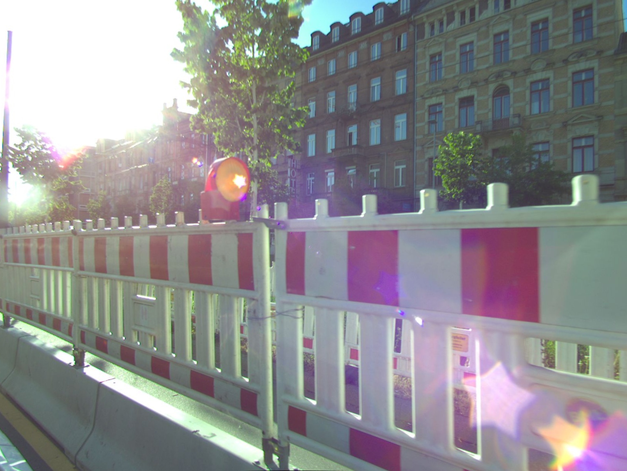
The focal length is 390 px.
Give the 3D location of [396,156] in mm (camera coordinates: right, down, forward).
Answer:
(6649, -6147, 31720)

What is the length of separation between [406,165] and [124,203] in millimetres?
38827

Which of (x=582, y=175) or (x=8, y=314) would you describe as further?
(x=582, y=175)

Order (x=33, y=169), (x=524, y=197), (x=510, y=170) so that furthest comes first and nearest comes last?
1. (x=510, y=170)
2. (x=524, y=197)
3. (x=33, y=169)

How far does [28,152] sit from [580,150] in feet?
93.5

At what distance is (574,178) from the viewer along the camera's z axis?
67.1 ft

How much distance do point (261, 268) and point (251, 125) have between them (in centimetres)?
1591

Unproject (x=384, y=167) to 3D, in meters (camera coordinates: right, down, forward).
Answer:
(5.80, -5.45, 32.43)

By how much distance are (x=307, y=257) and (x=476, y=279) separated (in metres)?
26.5

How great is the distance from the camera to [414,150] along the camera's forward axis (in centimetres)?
3079

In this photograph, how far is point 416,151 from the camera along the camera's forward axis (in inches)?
1209

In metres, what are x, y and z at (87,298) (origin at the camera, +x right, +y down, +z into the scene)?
(-4.88, 1.32, 8.23)

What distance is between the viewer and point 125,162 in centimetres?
6165

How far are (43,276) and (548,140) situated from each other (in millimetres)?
27490

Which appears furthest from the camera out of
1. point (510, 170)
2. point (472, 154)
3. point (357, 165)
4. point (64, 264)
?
point (357, 165)

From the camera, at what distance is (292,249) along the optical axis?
41.5m

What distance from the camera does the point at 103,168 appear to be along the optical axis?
66.8 m

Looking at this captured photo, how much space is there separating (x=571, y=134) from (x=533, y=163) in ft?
17.6

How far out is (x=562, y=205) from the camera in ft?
80.7

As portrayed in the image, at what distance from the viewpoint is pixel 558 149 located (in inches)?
979

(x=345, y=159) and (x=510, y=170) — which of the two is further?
(x=345, y=159)

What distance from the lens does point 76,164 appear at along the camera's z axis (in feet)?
40.8

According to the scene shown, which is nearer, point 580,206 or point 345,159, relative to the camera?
point 580,206
